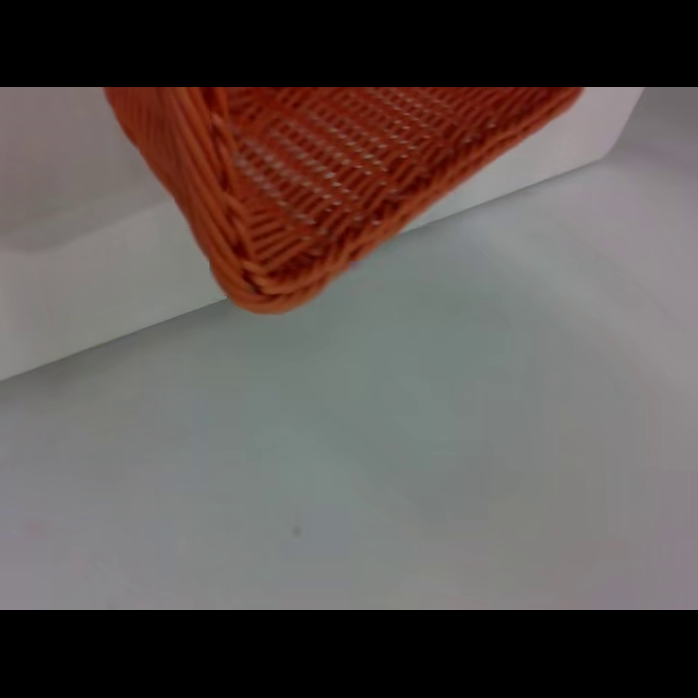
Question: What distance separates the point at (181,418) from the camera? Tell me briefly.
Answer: Roughly 38.1 cm.

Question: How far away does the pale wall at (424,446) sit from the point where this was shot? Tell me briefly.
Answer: Approximately 38.3 cm.

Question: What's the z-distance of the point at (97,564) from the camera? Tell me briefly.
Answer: 31.5 cm or so.

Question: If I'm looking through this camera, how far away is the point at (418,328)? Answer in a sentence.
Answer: It's about 45.8 cm away.

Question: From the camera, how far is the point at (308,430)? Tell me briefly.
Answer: Looks like 38.3 cm.

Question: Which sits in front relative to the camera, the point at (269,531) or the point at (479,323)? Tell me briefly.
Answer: The point at (269,531), it seems.

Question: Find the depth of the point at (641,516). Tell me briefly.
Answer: Around 36.5 cm.

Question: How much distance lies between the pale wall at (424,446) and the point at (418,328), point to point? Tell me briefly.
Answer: About 10.4 cm apart.

